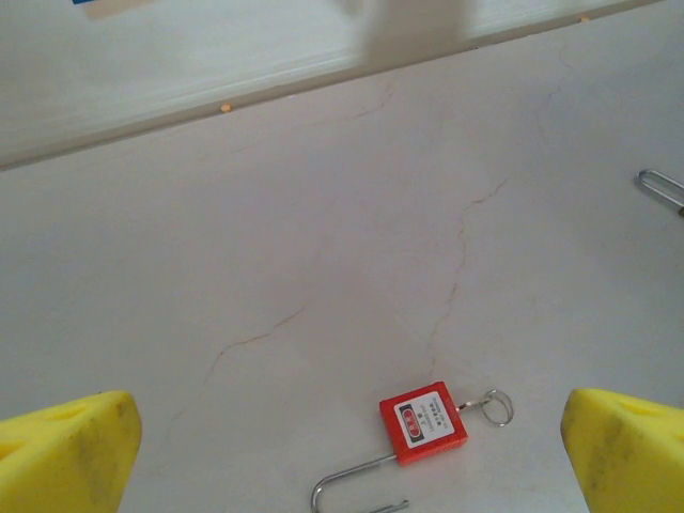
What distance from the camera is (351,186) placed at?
1.340 ft

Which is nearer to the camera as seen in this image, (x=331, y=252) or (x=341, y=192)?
(x=331, y=252)

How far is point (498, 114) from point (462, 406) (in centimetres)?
32.7

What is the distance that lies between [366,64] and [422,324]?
35.8 centimetres

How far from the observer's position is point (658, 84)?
46.8cm

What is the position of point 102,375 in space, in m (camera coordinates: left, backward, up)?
(0.181, -0.314, -0.090)

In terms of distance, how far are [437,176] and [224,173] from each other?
8.42 inches

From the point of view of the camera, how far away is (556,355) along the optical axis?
0.985 feet

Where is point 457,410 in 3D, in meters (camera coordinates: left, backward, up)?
(-0.073, -0.264, -0.098)

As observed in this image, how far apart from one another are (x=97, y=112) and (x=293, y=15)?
0.24 m

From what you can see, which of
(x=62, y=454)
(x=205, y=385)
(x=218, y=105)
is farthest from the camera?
(x=218, y=105)

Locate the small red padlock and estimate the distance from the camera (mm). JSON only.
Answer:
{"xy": [422, 422], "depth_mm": 261}

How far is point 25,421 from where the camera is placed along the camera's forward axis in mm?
77

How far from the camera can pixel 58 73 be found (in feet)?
1.39

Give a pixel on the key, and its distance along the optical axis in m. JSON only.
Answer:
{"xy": [475, 404], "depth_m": 0.281}

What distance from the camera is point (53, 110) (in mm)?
449

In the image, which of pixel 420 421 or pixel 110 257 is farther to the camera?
pixel 110 257

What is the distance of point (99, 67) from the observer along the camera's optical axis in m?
0.43

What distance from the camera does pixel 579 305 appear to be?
1.054 ft
